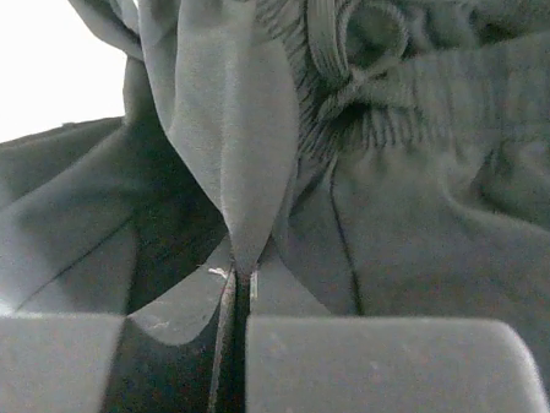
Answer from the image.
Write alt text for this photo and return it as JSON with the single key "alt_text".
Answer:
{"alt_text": "Close-up from a gripper camera of a dark grey garment with a gathered waistband and drawstring, with part of the fabric bunched at the gripper's jaws."}
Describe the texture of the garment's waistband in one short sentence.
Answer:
The waistband is gathered into many small, ribbed-looking puckers.
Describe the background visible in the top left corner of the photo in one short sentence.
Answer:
The top left corner shows a plain, bright white background.
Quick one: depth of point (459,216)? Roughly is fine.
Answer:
around 177 millimeters
